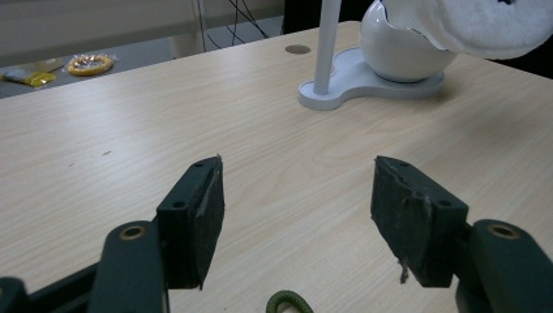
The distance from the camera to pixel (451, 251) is 7.1 cm.
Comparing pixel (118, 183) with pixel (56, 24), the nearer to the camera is pixel (118, 183).
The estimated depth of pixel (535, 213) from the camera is 24.1 cm.
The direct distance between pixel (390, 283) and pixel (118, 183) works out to 23.9 cm.
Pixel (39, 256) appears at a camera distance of 20.1 cm.
